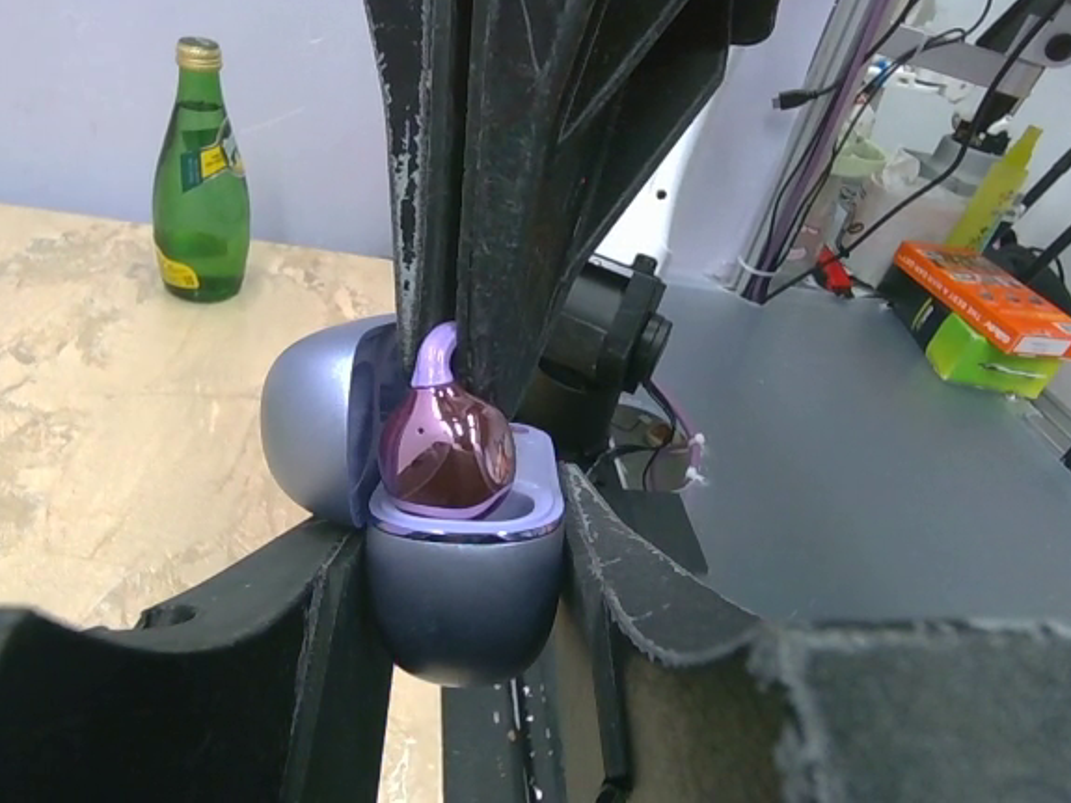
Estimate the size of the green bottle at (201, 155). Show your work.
Physical size ≈ 18.7 cm
Edges: (201, 38), (201, 300)
Apparent size = 300 - 38 = 262 px
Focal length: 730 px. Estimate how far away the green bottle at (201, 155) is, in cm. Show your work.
Distance from the camera = focal length × physical size / apparent size = 730 × 18.7 / 262 = 52.1 cm
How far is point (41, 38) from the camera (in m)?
0.580
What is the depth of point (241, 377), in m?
0.498
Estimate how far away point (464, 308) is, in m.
0.097
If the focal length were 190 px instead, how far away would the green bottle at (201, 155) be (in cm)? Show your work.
Distance from the camera = focal length × physical size / apparent size = 190 × 18.7 / 262 = 13.6 cm
